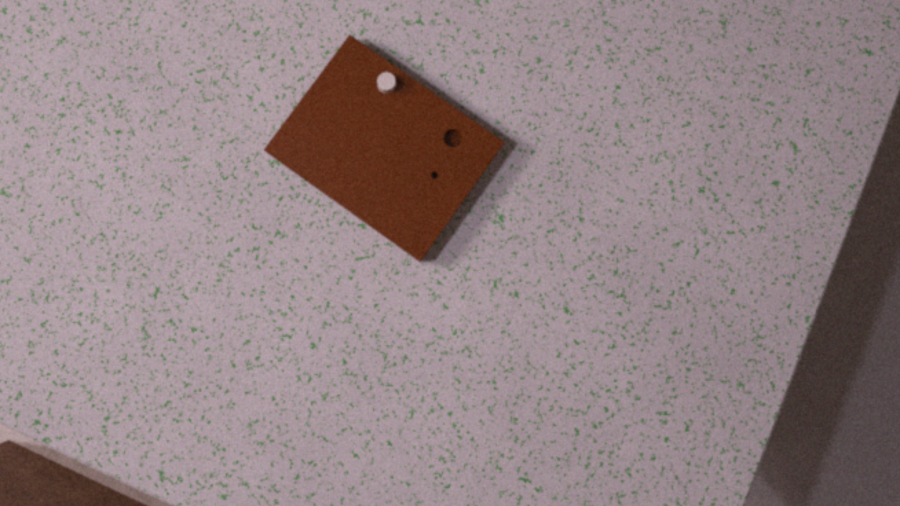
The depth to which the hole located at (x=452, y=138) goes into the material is 0.7 centimeters.
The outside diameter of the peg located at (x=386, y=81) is 0.9 centimeters.
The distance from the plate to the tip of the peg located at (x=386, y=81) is 0.8 centimeters.
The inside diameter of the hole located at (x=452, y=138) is 1.0 centimeters.
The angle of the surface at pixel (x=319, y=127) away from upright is 90 degrees.
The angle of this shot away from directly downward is 4 degrees.
